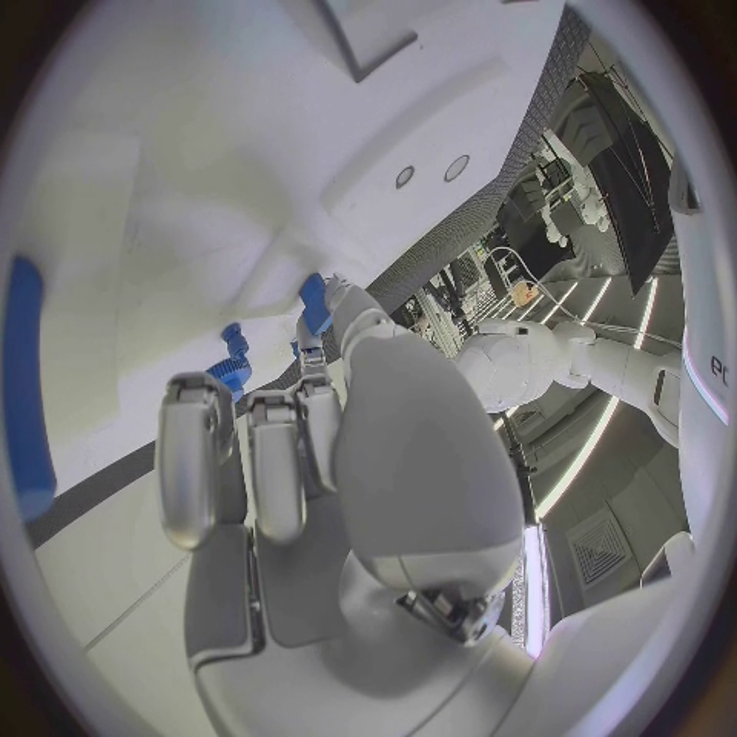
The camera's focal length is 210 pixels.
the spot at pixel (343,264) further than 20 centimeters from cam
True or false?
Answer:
false
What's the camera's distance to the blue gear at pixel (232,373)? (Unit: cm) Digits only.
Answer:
15.2
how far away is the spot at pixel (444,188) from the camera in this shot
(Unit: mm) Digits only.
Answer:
129
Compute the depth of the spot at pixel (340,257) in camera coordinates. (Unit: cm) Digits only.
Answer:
13.8
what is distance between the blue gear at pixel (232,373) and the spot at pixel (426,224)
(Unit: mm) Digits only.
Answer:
204
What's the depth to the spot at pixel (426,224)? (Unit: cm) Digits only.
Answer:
17.6
